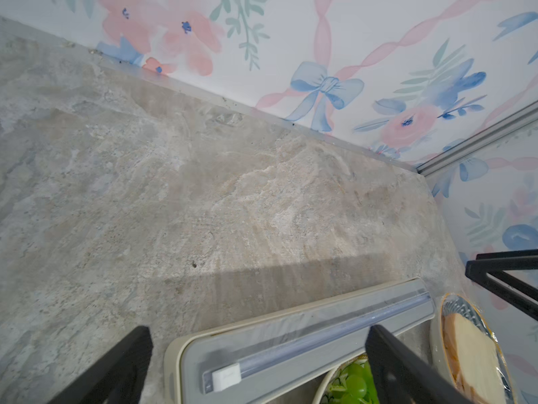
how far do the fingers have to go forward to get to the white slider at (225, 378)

24 millimeters more.

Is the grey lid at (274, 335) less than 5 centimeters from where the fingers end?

No

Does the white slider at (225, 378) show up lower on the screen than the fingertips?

Yes.

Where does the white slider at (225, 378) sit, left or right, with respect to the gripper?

Easy: left.

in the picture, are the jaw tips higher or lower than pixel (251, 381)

The jaw tips are higher in the picture.

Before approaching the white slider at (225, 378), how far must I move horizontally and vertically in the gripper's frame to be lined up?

You'd move 23 millimeters left and 77 millimeters down.

